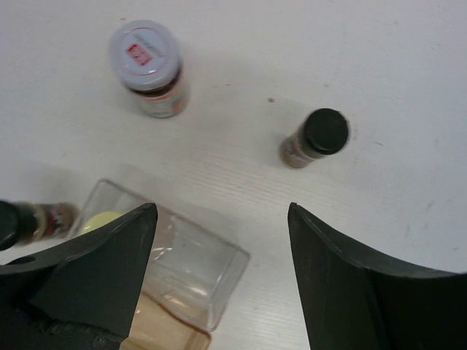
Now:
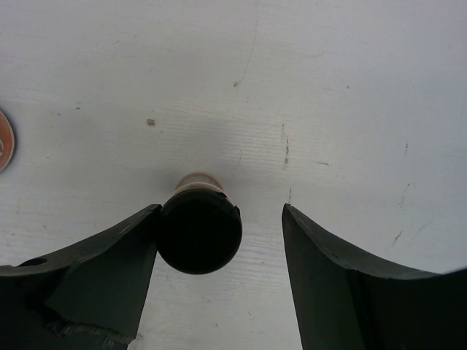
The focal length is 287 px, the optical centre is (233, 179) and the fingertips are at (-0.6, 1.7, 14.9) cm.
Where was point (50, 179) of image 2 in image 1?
[202, 125]
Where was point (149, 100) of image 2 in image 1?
[272, 87]
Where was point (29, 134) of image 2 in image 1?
[195, 95]
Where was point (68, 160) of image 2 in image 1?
[215, 115]
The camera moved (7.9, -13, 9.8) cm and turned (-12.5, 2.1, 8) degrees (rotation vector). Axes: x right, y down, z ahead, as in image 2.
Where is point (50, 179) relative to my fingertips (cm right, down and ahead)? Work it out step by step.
Match in image 1: (202, 125)
Lens distortion: small
Corrected for the turn = (202, 125) rotated by (12.5, -2.1, -8) degrees = (177, 62)
Disparity in x = 177 - 50 = 127 px
Pixels from centre = 177 - 233 = -56 px
Depth = (focal length * move right - pixels from centre * move ahead) / disparity = (287 * 7.9 - (-56) * 9.8) / 127 = (2267.3 - (-548.8)) / 127 = 2816.1 / 127 = 22.2 cm
Right of the camera ≈ -14.4 cm
Down from the camera ≈ 0.0 cm
Offset = (right, down, depth) - fingertips = (-14.4, 0.0, 22.2) - (-0.6, 1.7, 14.9) = (-13.8, -1.7, 7.3) cm
Is that point where the fingertips would close? no
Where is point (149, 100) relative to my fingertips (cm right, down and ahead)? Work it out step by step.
Match in image 1: (272, 87)
Lens distortion: small
Corrected for the turn = (272, 87) rotated by (12.5, -2.1, -8) degrees = (246, 8)
Disparity in x = 246 - 149 = 97 px
Pixels from centre = 246 - 233 = 13 px
Depth = (focal length * move right - pixels from centre * move ahead) / disparity = (287 * 7.9 - 13 * 9.8) / 97 = (2267.3 - 127.4) / 97 = 2139.9 / 97 = 22.1 cm
Right of the camera = (x - centre x) * depth / focal length = (149 - 233) * 22.1 / 287 = -6.5 cm
Down from the camera = (y - centre y) * depth / focal length = (100 - 179) * 22.1 / 287 = -6.1 cm
Offset = (right, down, depth) - fingertips = (-6.5, -6.1, 22.1) - (-0.6, 1.7, 14.9) = (-5.9, -7.8, 7.2) cm
Is that point where the fingertips would close? no
